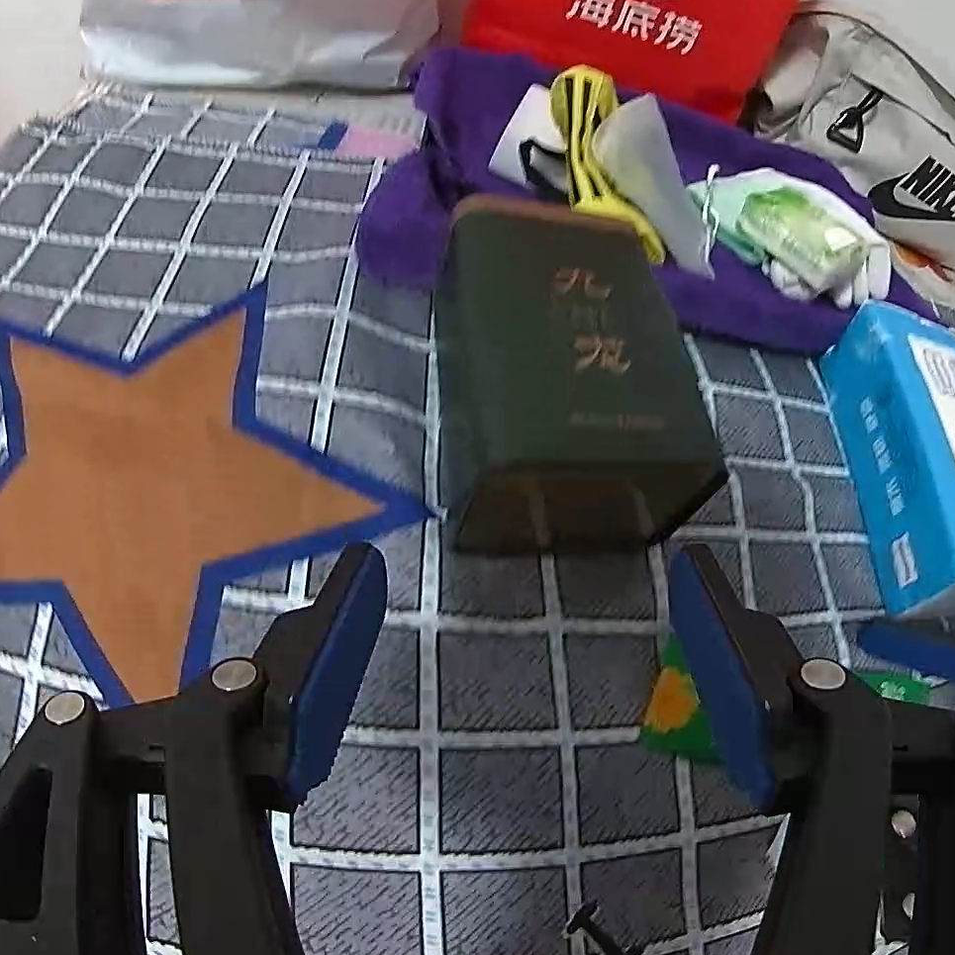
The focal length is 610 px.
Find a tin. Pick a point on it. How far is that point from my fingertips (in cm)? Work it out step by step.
Where the fingertips would meet: at (527, 559), depth ≈ 13.1 cm
Tin: at (568, 378), depth ≈ 17.8 cm
Ahead = object depth - fingertip depth = 17.8 - 13.1 = 4.7 cm
Right of the fingertips ≈ 1.2 cm
Down from the fingertips ≈ -4.1 cm
Total distance = sqrt(ahead^2 + right^2 + down^2) = sqrt(4.7^2 + 1.2^2 + (-4.1)^2) = 6.4 cm
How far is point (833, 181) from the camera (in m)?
0.435
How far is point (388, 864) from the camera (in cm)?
13.2
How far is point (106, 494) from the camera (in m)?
0.169
